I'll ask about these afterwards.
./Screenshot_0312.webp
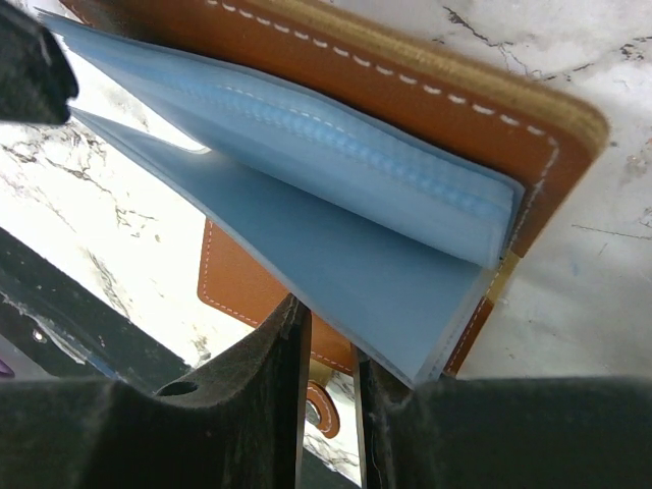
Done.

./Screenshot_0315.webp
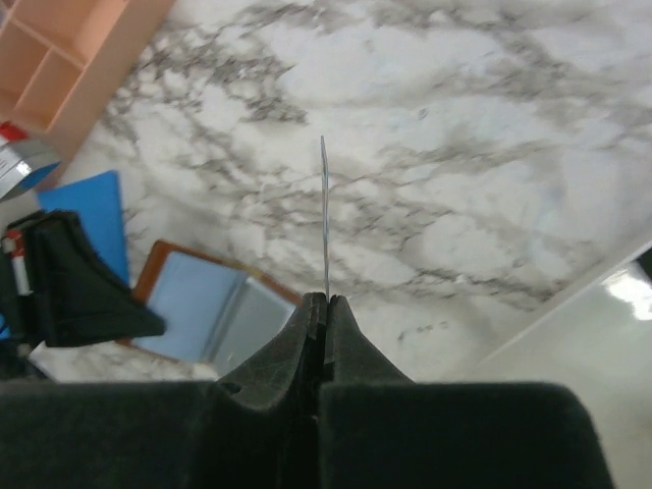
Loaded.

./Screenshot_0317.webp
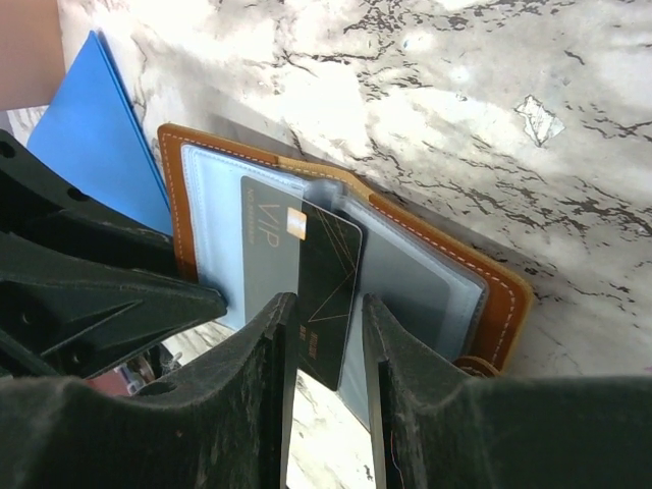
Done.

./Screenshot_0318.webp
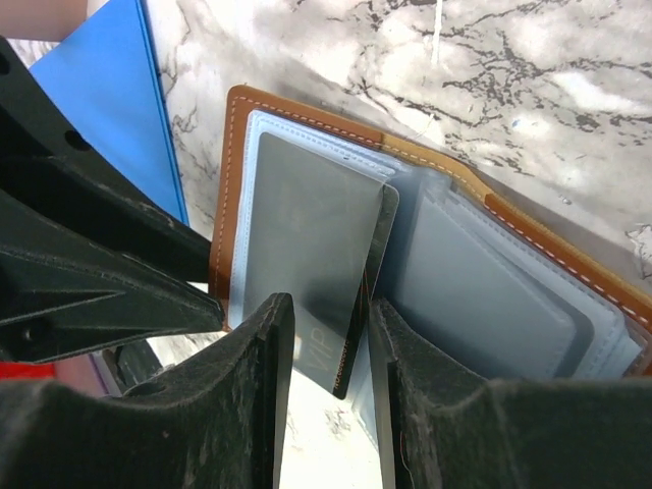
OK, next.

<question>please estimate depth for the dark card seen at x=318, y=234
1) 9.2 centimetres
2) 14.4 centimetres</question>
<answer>2</answer>
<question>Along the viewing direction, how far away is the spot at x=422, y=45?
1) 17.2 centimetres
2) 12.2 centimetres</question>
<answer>2</answer>
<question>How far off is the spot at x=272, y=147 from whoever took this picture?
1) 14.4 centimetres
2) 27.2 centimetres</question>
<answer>1</answer>
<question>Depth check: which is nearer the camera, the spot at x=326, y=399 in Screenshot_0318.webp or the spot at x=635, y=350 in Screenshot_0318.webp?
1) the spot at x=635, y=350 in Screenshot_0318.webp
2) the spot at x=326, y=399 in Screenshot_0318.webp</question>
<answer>1</answer>
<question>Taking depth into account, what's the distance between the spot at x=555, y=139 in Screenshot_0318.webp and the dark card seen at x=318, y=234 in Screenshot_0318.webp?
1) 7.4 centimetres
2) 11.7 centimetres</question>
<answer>1</answer>
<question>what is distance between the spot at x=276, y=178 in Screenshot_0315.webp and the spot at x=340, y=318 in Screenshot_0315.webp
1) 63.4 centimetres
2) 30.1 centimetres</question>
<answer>2</answer>
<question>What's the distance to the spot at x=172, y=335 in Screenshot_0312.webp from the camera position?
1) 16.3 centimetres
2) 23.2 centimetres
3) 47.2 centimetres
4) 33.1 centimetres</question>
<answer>2</answer>
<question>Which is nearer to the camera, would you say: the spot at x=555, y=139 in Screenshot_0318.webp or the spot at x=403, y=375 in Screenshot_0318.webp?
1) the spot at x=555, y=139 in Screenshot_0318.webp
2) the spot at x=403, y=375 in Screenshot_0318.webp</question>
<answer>2</answer>
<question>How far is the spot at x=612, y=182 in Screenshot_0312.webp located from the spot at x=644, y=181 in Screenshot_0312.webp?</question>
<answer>0.6 centimetres</answer>
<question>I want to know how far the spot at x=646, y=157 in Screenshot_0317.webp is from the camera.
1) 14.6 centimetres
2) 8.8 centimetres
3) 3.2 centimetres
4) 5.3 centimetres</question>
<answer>2</answer>
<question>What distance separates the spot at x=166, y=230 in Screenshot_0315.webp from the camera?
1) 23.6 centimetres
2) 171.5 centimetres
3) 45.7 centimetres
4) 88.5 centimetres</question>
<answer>3</answer>
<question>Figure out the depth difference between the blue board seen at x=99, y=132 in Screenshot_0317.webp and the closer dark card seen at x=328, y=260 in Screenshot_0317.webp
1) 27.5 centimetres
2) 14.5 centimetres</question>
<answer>2</answer>
